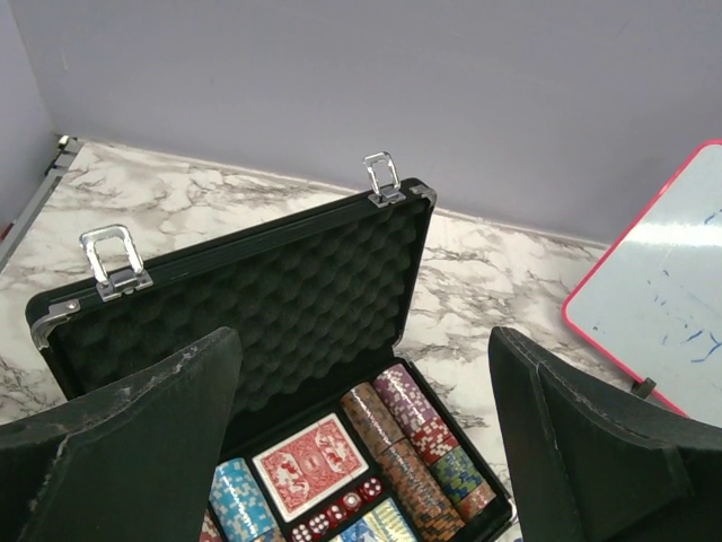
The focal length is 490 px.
the black briefcase at [304, 281] left-right relation to gripper: left
